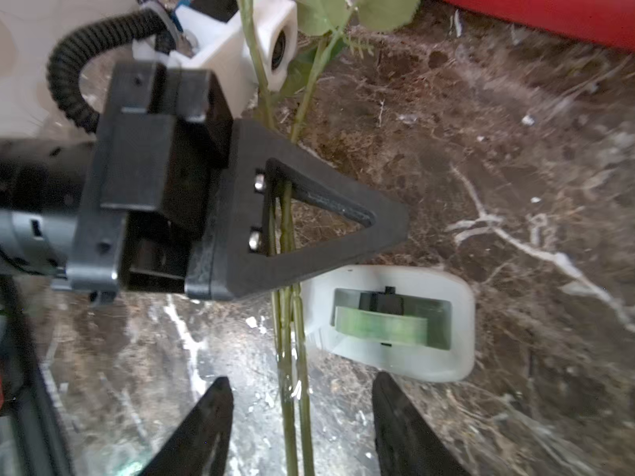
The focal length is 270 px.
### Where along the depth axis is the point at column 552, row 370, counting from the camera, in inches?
6.4

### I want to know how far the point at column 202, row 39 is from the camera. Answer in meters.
0.119

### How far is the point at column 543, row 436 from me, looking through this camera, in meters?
0.156

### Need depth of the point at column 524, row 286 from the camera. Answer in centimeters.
17.6

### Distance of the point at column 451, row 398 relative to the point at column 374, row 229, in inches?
5.0

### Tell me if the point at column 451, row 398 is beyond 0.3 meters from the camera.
No.

